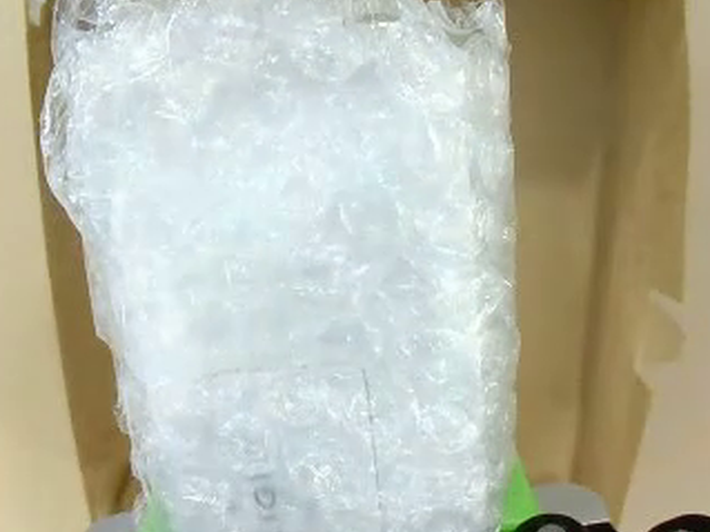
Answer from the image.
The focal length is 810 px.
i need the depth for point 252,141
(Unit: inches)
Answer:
3.5
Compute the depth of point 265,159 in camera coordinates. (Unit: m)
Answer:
0.089
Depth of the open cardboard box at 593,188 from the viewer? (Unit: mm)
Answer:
298
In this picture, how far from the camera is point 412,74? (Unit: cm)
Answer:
8.6
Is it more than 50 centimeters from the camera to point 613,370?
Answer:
No
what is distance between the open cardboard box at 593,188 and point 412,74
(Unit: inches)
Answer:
9.0
